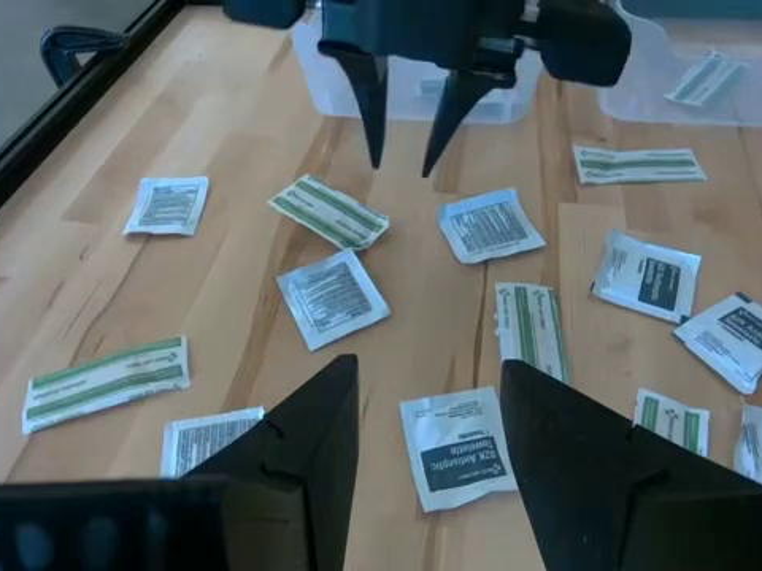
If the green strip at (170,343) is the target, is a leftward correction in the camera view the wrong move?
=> no
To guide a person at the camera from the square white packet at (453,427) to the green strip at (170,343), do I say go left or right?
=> left
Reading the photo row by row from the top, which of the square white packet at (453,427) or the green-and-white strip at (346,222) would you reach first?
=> the green-and-white strip
